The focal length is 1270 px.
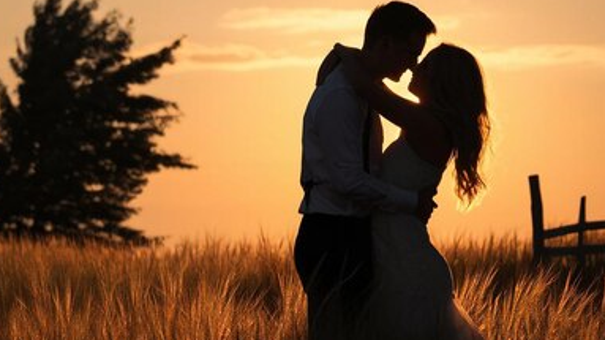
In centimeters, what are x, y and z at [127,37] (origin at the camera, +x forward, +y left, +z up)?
(3275, 453, 343)

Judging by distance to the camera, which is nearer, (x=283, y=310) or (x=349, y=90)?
(x=349, y=90)

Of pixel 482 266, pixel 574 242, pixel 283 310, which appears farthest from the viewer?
pixel 574 242

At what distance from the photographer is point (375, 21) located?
630 cm

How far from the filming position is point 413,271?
6.44m

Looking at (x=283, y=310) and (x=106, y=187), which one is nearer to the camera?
(x=283, y=310)

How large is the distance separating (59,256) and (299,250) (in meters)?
8.96

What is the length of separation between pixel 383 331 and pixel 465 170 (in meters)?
0.92

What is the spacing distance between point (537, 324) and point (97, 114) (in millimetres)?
26245

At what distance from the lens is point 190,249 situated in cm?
1485

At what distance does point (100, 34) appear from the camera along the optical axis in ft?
107

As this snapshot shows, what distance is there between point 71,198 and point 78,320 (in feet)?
81.4

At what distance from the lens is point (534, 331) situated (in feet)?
23.7

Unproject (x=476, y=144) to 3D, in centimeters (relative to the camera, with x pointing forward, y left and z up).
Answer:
(637, -86, 13)

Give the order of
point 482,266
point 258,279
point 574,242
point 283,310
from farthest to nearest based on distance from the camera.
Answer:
1. point 574,242
2. point 482,266
3. point 258,279
4. point 283,310

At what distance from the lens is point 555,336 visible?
7.29 m

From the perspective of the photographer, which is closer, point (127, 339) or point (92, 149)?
point (127, 339)

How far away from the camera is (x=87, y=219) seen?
3218 centimetres

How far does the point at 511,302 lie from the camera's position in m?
8.31

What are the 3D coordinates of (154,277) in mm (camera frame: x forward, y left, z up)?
(12886, 1511, -1094)

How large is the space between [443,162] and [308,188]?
0.69 m

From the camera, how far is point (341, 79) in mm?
6420

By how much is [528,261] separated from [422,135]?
15069 mm
